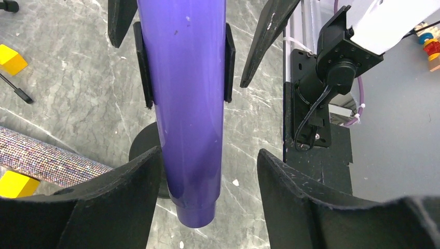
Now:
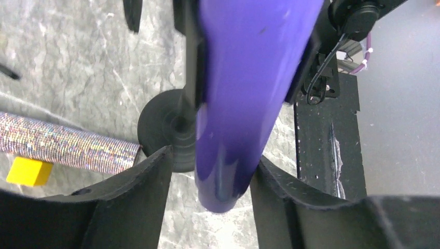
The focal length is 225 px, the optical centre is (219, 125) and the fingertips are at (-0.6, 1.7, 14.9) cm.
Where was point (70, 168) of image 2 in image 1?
[54, 187]
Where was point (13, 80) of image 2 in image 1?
[27, 104]
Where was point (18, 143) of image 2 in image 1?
[12, 158]
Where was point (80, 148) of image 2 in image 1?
[66, 167]
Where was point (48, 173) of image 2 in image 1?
[33, 189]
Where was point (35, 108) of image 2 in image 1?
[38, 129]
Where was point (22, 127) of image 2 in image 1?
[20, 143]
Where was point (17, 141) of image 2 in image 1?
[12, 156]
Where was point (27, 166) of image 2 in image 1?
[15, 180]
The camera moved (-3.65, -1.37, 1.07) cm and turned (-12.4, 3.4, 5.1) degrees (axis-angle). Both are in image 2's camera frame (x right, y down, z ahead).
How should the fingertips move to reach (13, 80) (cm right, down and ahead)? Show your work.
In image 1: (27, 104)
Lens distortion: small
With the camera's turn undone = (27, 104) rotated by (12.4, -3.4, -5.1) degrees = (-9, 70)
Parallax in x = -9 - 13 = -22 px
Pixels from centre = -9 - 219 = -228 px
Depth = (focal length * move right - pixels from centre * move ahead) / parallax = (225 * (-3.65) - (-228) * 1.07) / (-22) = (-821.25 - (-243.96)) / (-22) = -577.29 / (-22) = 26.2 cm
Right of the camera ≈ -24.3 cm
Down from the camera ≈ -5.4 cm
Offset = (right, down, depth) - fingertips = (-24.3, -5.4, 26.2) - (-0.6, 1.7, 14.9) = (-23.7, -7.1, 11.3) cm
If I closed now, would that point be between the fingertips? no
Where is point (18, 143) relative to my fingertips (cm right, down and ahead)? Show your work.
In image 1: (12, 158)
Lens distortion: small
With the camera's turn undone = (12, 158) rotated by (12.4, -3.4, -5.1) degrees = (-8, 129)
Parallax in x = -8 - 18 = -26 px
Pixels from centre = -8 - 219 = -227 px
Depth = (focal length * move right - pixels from centre * move ahead) / parallax = (225 * (-3.65) - (-227) * 1.07) / (-26) = (-821.25 - (-242.89)) / (-26) = -578.36 / (-26) = 22.2 cm
Right of the camera ≈ -20.2 cm
Down from the camera ≈ 1.8 cm
Offset = (right, down, depth) - fingertips = (-20.2, 1.8, 22.2) - (-0.6, 1.7, 14.9) = (-19.6, 0.1, 7.3) cm
If I closed now, would that point be between the fingertips? no
